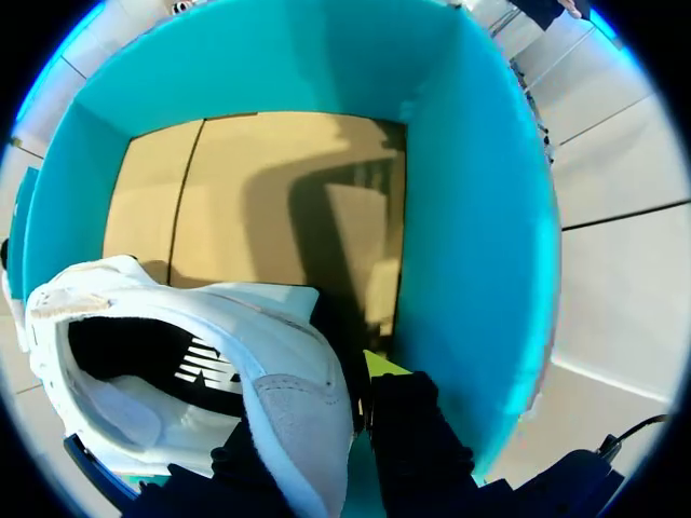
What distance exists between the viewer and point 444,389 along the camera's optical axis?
0.09 metres

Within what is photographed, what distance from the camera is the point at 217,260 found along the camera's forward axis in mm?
174

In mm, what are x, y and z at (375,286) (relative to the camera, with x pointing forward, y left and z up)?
(178, -25, -18)

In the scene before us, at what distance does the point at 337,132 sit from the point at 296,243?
109mm

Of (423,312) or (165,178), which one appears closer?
(423,312)

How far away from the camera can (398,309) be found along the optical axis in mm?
174

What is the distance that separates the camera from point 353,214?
0.591ft

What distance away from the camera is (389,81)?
0.13 m

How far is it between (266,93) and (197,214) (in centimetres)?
12.6

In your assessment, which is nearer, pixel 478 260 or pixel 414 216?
pixel 478 260

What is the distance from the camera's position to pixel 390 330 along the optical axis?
0.18 metres

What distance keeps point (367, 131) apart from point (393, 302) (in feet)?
0.51

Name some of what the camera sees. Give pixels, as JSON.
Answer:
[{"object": "shoe", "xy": [284, 323]}]

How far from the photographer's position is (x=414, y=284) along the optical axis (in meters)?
0.15

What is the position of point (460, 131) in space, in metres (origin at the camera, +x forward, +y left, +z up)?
(0.089, -0.058, 0.066)

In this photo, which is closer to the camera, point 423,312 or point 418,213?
point 423,312

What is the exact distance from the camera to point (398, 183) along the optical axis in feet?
0.60

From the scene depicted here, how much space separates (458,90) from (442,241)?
0.09 meters
